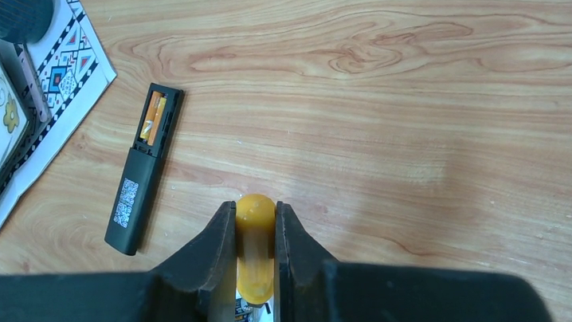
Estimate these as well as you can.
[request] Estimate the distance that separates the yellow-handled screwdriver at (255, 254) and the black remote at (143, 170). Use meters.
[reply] 0.195 m
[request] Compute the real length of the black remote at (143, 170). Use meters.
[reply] 0.148 m
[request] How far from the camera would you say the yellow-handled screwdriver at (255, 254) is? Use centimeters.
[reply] 12.8 cm
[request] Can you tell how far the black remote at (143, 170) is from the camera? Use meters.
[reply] 0.294 m
